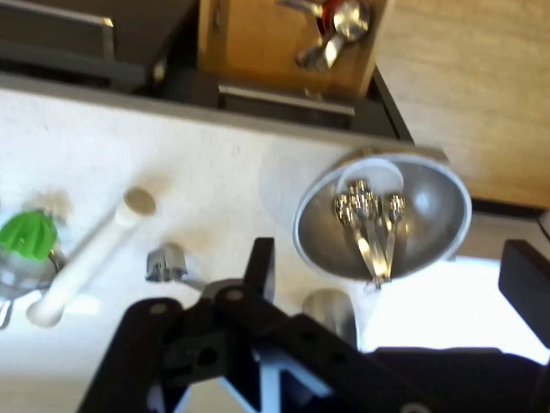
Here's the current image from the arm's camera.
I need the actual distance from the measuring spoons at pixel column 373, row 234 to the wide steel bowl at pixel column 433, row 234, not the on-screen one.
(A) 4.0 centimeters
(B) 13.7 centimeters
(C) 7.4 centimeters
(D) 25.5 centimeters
C
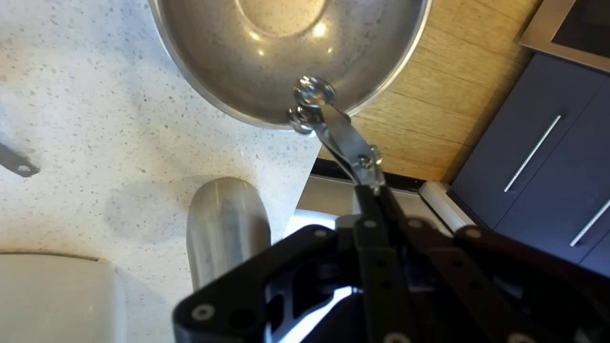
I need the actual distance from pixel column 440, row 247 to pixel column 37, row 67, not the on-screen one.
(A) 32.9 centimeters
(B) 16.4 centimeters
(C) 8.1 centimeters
A
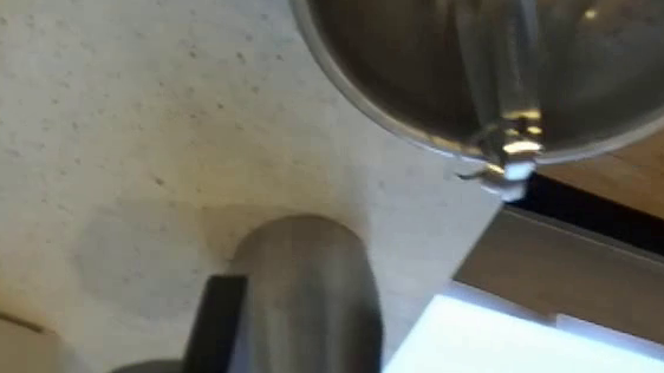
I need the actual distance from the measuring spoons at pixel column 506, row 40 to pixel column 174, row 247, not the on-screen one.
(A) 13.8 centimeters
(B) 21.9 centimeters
B
